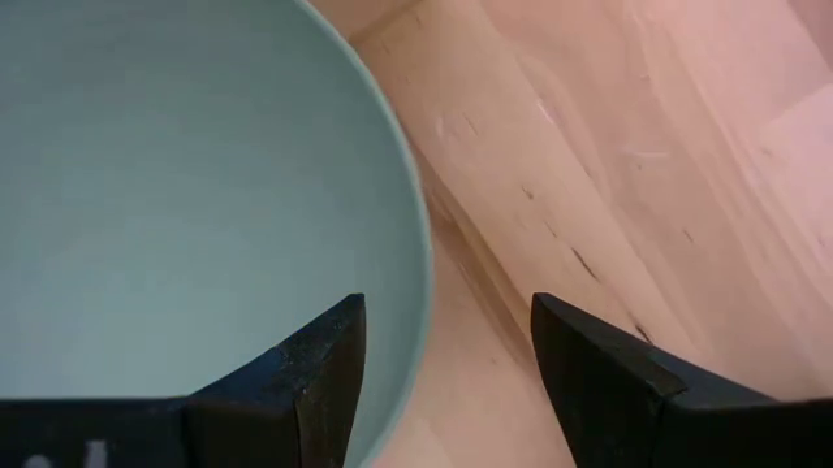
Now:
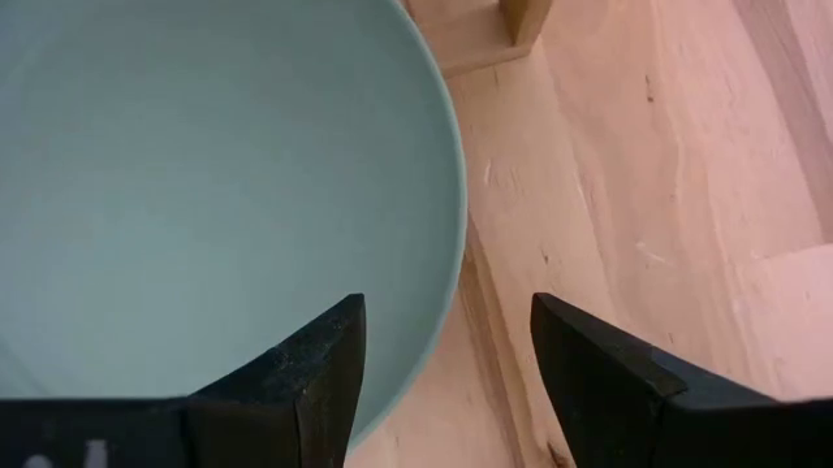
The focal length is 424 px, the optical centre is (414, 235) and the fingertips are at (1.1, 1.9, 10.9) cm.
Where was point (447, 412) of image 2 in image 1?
[474, 381]
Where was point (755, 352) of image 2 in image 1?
[785, 222]
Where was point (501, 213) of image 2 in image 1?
[468, 162]
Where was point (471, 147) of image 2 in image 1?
[414, 107]
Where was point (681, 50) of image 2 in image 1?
out of view
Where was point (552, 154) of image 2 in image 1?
[501, 80]
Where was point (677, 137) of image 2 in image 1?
[633, 15]
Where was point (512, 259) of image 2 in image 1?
[494, 207]
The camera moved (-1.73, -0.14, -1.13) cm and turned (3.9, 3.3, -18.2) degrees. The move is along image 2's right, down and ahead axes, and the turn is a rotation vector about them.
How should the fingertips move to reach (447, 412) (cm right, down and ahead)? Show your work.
Same point in image 1: (474, 381)
Lens distortion: small
Without the rotation = (474, 381) rotated by (-3.9, -3.3, 18.2) degrees = (397, 421)
Disparity in x = 397 - 447 = -50 px
Pixels from centre = 397 - 414 = -17 px
Depth = (focal length * move right - pixels from centre * move ahead) / disparity = (424 * (-1.73) - (-17) * (-1.13)) / (-50) = (-733.52 - 19.21) / (-50) = -752.73 / (-50) = 15.1 cm
Right of the camera = (x - centre x) * depth / focal length = (447 - 414) * 15.1 / 424 = 1.2 cm
Down from the camera = (y - centre y) * depth / focal length = (412 - 235) * 15.1 / 424 = 6.3 cm
From the fingertips = (right, down, depth) - fingertips = (1.2, 6.3, 15.1) - (1.1, 1.9, 10.9) = (0.1, 4.4, 4.2) cm
Would closing now pinch that exact spot? no
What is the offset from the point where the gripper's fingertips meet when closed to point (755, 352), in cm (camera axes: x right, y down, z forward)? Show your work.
Same point in image 1: (785, 222)
Lens distortion: small
Without the rotation = (785, 222) rotated by (-3.9, -3.3, 18.2) degrees = (729, 359)
Disparity in x = 729 - 755 = -26 px
Pixels from centre = 729 - 414 = 315 px
Depth = (focal length * move right - pixels from centre * move ahead) / disparity = (424 * (-1.73) - 315 * (-1.13)) / (-26) = (-733.52 - (-355.95)) / (-26) = -377.57 / (-26) = 14.5 cm
Right of the camera: about 11.8 cm
Down from the camera: about 4.1 cm
From the fingertips = (right, down, depth) - fingertips = (11.8, 4.1, 14.5) - (1.1, 1.9, 10.9) = (10.7, 2.2, 3.6) cm
Would closing now pinch that exact spot? no
